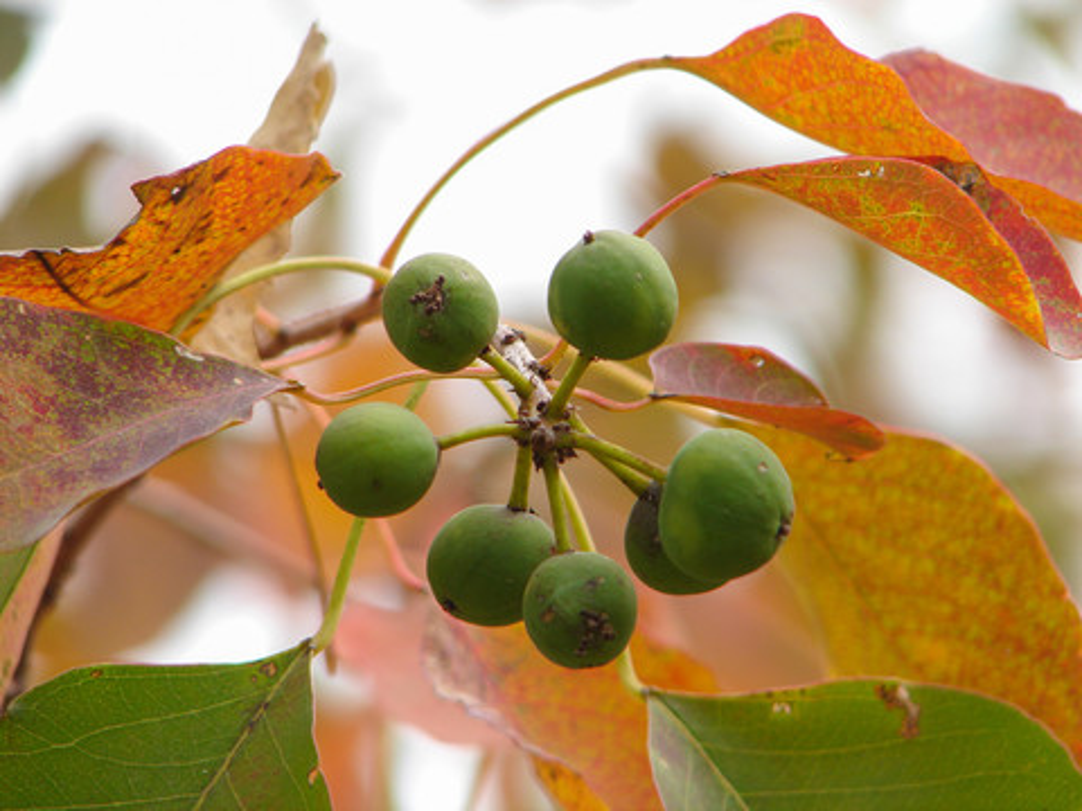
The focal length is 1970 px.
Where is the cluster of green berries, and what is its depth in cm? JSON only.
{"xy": [515, 541], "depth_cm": 15.4}
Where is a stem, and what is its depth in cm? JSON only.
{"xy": [503, 131], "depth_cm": 19.0}
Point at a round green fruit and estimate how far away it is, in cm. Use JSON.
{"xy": [724, 505], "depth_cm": 14.5}
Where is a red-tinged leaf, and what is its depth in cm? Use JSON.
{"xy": [823, 91], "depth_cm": 17.4}
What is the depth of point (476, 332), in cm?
15.2
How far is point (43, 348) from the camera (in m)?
0.151
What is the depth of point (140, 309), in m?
0.165
